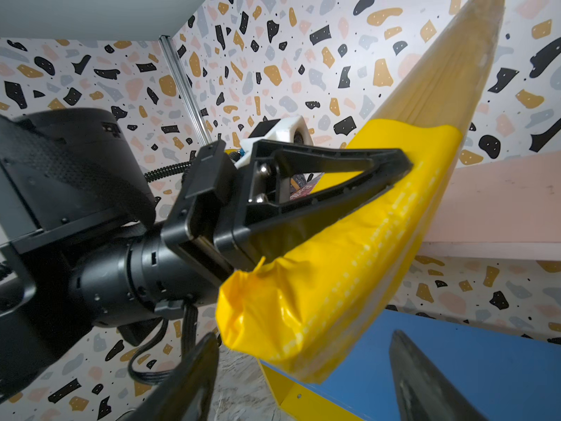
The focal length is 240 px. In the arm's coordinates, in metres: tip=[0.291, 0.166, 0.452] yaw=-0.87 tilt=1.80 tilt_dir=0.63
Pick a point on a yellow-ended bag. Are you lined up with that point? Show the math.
Yellow-ended bag: pixel (296, 310)
Spot straight below the gripper: (301, 343)
Error right in the picture ≈ 0.005 m, ignoring height (the point only appears left of the landing spot because of the viewpoint)
Error up in the picture ≈ -0.012 m, ignoring height (the point only appears above the landing spot because of the viewpoint)
Picture right, in the arm's axes = (cos(yaw), sin(yaw)) = (cos(-0.87), sin(-0.87)) = (0.645, -0.764)
Picture up, in the arm's axes = (-sin(yaw), cos(yaw)) = (0.764, 0.645)
Move = error right × picture right + error up × picture up = 0.005 × (0.645, -0.764) + (-0.012) × (0.764, 0.645) = (-0.006, -0.012) m
Goal = tip + move = (0.291, 0.166) + (-0.006, -0.012) = (0.285, 0.154) m
Distance to move = √((-0.006)² + (-0.012)²) = 0.013 m
Lined up (within 0.02 m)? 0.013 < 0.02, so yes
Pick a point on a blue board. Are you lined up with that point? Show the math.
Blue board: pixel (521, 378)
Spot straight below the gripper: (301, 343)
Error right in the picture ≈ 0.221 m
Error up in the picture ≈ 0.178 m, ignoring height (the point only appears below the landing spot because of the viewpoint)
Picture right, in the arm's axes = (cos(yaw), sin(yaw)) = (cos(-0.87), sin(-0.87)) = (0.645, -0.764)
Picture up, in the arm's axes = (-sin(yaw), cos(yaw)) = (0.764, 0.645)
Move = error right × picture right + error up × picture up = 0.221 × (0.645, -0.764) + 0.178 × (0.764, 0.645) = (0.279, -0.054) m
Goal = tip + move = (0.291, 0.166) + (0.279, -0.054) = (0.570, 0.112) m
Distance to move = √(0.279² + (-0.054)²) = 0.284 m
Lined up (within 0.02 m)? 0.284 ≥ 0.02, so no
